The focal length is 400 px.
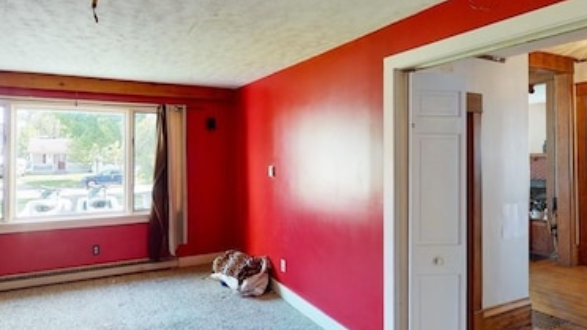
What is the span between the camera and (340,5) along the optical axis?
239 cm

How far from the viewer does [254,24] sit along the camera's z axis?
2.72 metres

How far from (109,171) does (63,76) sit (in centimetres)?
126

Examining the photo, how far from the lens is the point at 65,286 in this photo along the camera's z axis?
14.8 feet

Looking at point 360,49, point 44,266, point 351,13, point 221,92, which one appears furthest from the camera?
point 221,92

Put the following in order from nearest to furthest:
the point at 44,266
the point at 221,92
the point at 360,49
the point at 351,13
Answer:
the point at 351,13 → the point at 360,49 → the point at 44,266 → the point at 221,92

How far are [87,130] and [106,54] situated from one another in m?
1.68

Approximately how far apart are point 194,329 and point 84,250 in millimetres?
2139

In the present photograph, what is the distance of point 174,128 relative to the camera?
204 inches

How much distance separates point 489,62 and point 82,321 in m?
4.19

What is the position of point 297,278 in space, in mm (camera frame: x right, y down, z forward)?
(25, 1111, 4026)

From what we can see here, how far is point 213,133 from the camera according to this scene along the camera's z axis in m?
5.49

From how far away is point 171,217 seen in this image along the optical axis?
201 inches

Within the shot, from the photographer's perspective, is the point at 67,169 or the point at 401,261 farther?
the point at 67,169

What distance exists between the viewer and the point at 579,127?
18.2ft

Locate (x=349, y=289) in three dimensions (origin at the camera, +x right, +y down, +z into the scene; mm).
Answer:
(433, 980, 3257)

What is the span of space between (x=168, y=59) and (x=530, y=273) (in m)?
4.99

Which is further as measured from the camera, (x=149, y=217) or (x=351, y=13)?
(x=149, y=217)

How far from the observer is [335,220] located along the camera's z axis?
3414mm

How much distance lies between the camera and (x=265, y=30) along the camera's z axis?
2866mm

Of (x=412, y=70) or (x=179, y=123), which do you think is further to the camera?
(x=179, y=123)

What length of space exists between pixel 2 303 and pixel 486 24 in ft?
15.9

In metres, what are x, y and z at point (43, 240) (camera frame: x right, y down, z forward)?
(-2.90, 0.87, 4.55)
